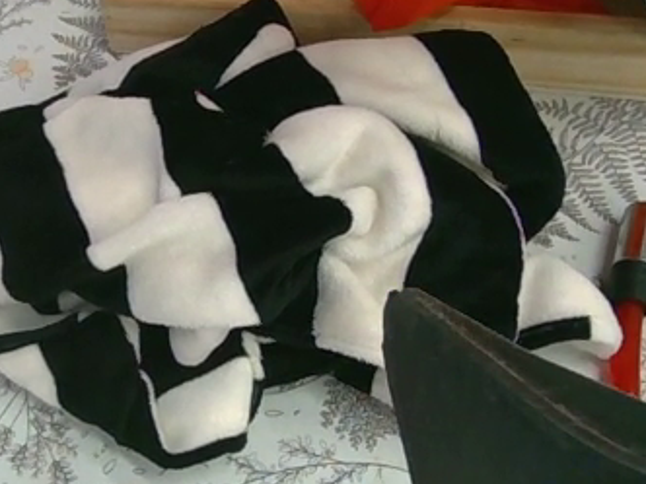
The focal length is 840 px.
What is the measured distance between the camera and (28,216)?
38.8 cm

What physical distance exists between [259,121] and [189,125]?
4.2cm

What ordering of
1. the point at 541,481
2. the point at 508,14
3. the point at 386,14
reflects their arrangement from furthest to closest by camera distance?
the point at 508,14, the point at 386,14, the point at 541,481

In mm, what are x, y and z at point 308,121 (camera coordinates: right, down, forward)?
(-8, -55, 388)

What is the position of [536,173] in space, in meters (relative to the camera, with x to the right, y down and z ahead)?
(0.099, -0.033, 0.425)

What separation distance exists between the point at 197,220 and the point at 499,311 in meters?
0.15

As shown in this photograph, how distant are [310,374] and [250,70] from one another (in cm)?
15.5

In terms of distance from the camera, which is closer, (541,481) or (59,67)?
(541,481)

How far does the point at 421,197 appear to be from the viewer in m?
0.39

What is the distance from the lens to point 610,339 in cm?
42.0

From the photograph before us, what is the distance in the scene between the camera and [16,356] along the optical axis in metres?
0.40

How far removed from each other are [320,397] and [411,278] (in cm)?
7.9

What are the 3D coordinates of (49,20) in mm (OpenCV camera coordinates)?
(-194, -158, 566)

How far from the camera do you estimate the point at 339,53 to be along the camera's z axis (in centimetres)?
42.7

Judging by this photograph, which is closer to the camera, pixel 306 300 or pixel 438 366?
pixel 438 366

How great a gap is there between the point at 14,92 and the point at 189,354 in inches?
9.84

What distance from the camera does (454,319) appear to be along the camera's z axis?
13.2 centimetres

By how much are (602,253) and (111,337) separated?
0.27m

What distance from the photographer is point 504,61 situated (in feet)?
1.42

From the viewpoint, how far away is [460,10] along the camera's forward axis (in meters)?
0.51

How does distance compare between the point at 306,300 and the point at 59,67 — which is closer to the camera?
the point at 306,300

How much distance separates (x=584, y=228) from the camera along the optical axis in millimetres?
493

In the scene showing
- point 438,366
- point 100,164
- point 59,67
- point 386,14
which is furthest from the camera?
point 59,67
